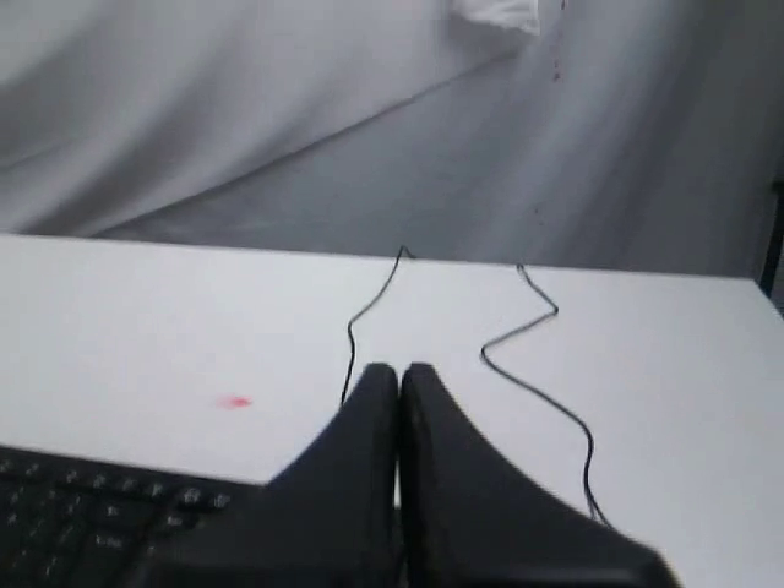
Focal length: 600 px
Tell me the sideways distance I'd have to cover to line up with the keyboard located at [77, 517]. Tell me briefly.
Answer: Roughly 17.2 centimeters to the left.
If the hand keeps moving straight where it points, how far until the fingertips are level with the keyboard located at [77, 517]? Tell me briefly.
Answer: Estimated 16.8 centimeters.
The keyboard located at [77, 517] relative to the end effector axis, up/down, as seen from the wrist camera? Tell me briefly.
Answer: It's 17.2 centimeters down.
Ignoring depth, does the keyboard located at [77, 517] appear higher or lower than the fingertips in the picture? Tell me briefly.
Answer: The keyboard located at [77, 517] is lower in the picture.
